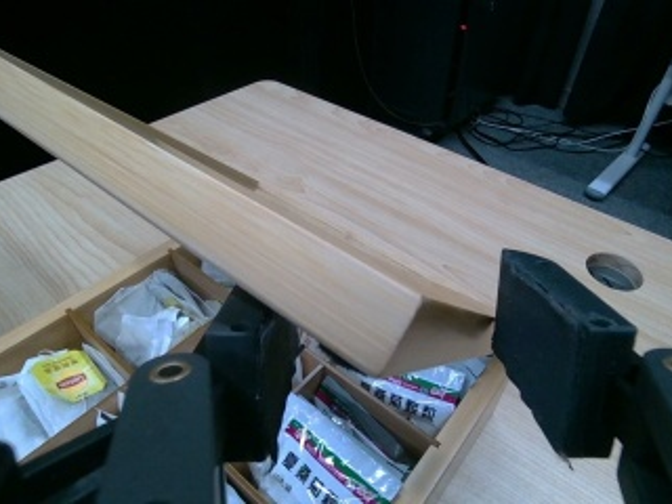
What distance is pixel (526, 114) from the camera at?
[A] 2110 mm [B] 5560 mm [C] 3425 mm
[A] 2110 mm
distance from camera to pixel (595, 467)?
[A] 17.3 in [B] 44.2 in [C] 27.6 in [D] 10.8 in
[D] 10.8 in
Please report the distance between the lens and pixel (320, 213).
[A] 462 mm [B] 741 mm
[A] 462 mm
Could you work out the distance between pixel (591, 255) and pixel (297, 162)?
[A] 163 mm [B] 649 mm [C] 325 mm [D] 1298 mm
[C] 325 mm
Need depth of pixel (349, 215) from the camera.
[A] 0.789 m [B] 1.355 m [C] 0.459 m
[C] 0.459 m
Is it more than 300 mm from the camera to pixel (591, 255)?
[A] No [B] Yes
[B] Yes
